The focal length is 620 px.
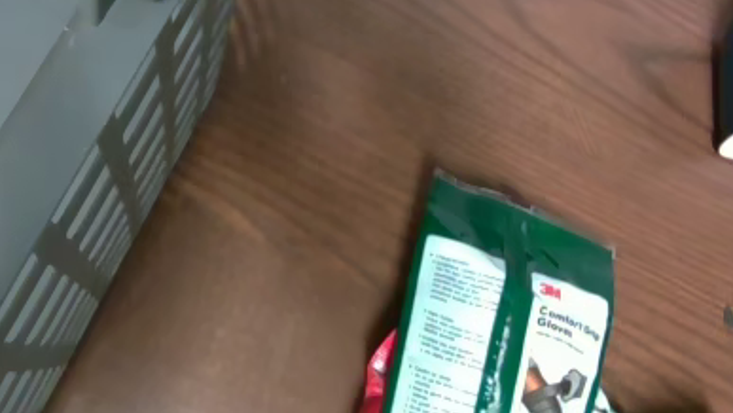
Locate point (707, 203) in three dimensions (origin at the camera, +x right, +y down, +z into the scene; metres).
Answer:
(0.248, -0.001, 0.468)

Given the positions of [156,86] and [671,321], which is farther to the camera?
[671,321]

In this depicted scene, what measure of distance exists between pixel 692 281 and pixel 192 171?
35.5cm

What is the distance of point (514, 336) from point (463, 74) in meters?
0.193

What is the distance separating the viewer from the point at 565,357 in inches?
14.49

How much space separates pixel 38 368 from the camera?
0.247m

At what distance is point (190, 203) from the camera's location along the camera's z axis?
15.12 inches

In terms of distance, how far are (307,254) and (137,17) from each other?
22.4cm

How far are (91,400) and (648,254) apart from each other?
0.382 m

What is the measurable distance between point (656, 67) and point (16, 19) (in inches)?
17.66

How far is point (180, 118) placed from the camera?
11.69 inches

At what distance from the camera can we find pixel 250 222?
0.390 meters

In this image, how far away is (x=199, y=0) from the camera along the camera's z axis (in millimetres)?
223

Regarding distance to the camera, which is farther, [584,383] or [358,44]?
[358,44]

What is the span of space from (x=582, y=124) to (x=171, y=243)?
30.2cm

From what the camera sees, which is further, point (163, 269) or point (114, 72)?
point (163, 269)

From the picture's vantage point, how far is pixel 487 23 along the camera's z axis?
0.468 m

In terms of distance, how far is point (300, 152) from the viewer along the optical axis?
40.9 centimetres

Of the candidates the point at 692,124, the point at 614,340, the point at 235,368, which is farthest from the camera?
the point at 692,124

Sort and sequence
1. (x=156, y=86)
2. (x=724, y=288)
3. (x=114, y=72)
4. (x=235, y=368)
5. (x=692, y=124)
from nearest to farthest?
1. (x=114, y=72)
2. (x=156, y=86)
3. (x=235, y=368)
4. (x=724, y=288)
5. (x=692, y=124)

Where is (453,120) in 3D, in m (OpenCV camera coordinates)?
(0.059, -0.059, 0.440)

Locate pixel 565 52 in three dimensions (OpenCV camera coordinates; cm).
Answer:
(14.6, -11.3, 47.6)

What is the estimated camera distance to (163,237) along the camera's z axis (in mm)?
375
